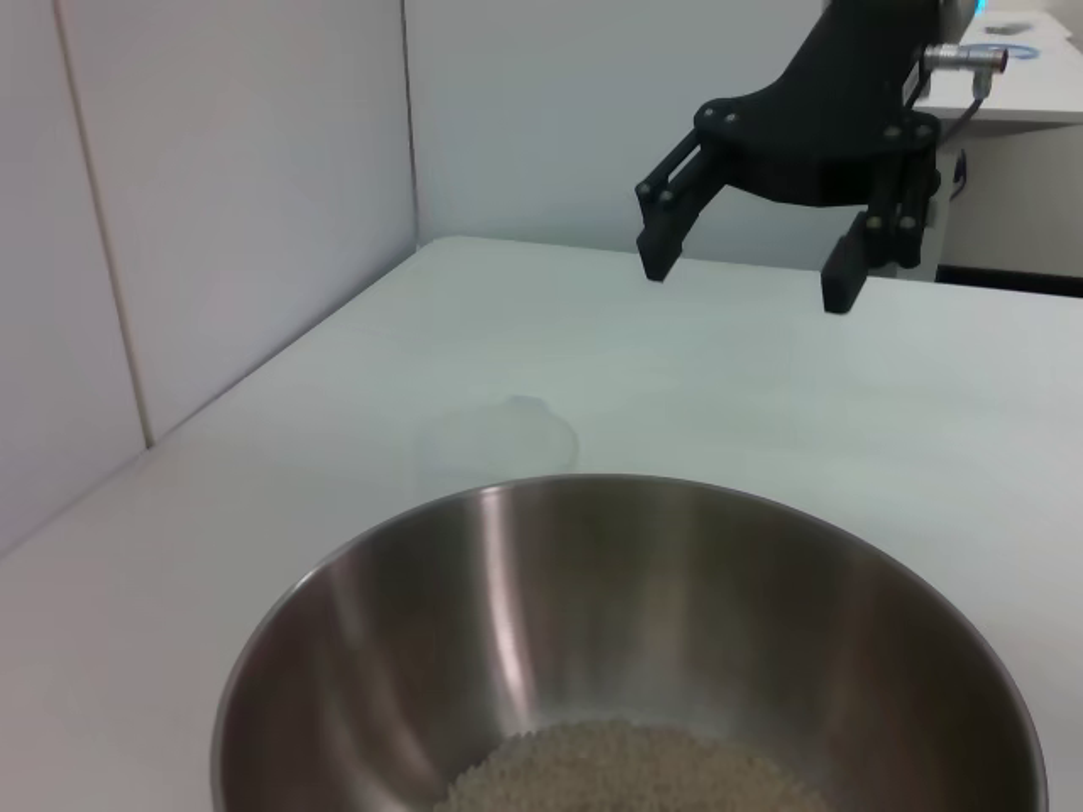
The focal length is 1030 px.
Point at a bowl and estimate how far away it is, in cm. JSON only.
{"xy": [508, 645], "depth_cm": 38.4}
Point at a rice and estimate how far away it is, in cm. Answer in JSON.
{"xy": [628, 770], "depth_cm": 37.1}
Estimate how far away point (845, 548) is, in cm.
35.6
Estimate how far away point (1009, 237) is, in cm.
174.4
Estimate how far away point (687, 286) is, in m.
0.796
